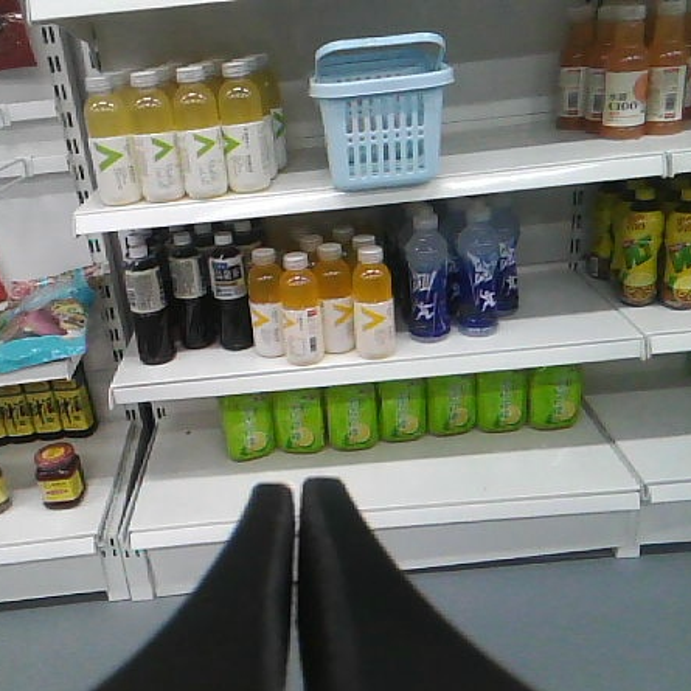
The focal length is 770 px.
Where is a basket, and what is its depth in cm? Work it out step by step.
Pixel: (382, 109)
Edges: (377, 38), (391, 186)
Size in the image = sqrt((391 - 377)^2 + (186 - 38)^2) = 149 px
Physical size: about 20.1 cm
Depth = focal length * physical size / size in the image = 770 * 20.1 / 149 = 103.9 cm
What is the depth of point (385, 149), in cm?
109.1
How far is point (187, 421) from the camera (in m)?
1.646
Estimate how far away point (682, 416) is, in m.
1.481
